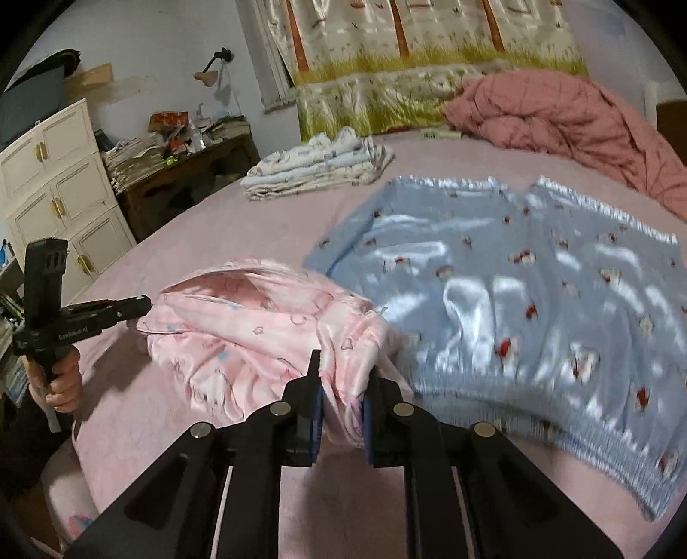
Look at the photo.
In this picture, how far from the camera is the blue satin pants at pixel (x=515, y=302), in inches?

6.2 inches

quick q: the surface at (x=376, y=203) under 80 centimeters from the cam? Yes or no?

yes

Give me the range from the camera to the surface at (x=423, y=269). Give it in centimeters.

23.1 centimeters

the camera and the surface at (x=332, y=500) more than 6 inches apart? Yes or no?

no

